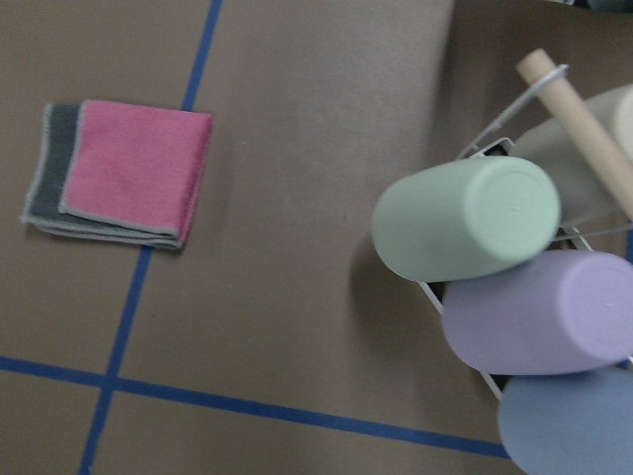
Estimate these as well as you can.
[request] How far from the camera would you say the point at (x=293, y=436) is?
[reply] About 36.3 centimetres
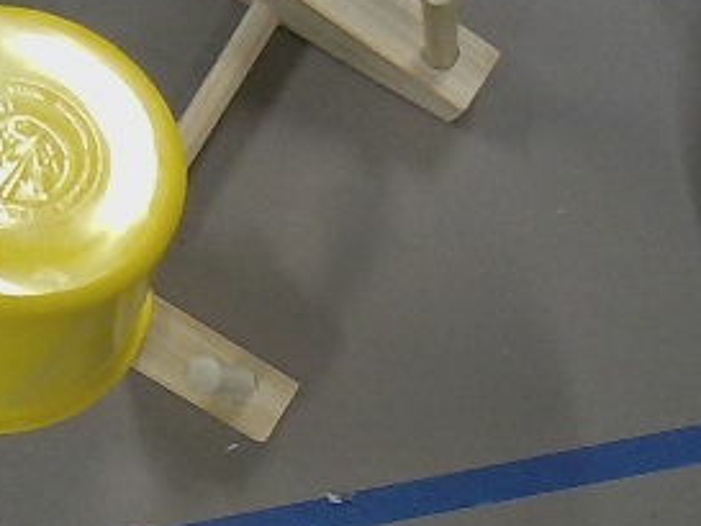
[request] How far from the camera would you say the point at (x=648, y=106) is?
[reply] About 32.6 centimetres
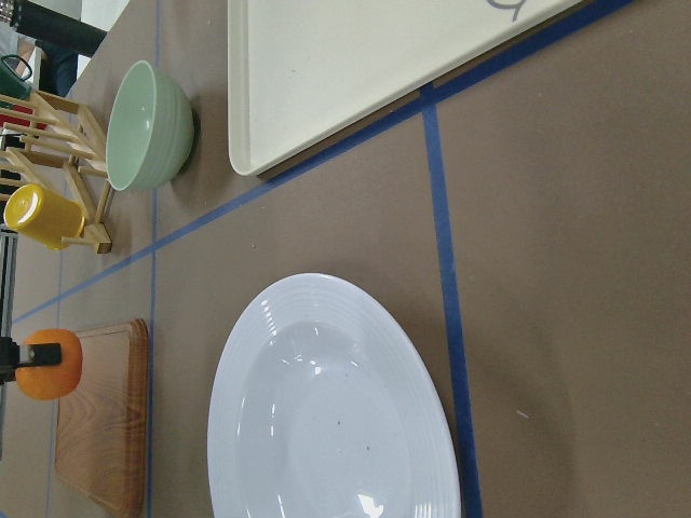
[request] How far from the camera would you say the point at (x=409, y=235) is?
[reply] About 29.6 centimetres
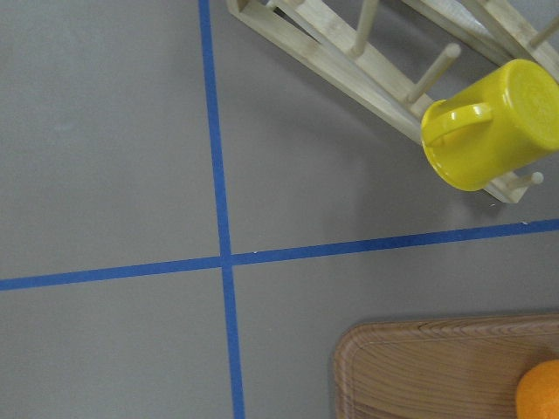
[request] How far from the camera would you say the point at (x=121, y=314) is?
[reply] About 36.9 centimetres
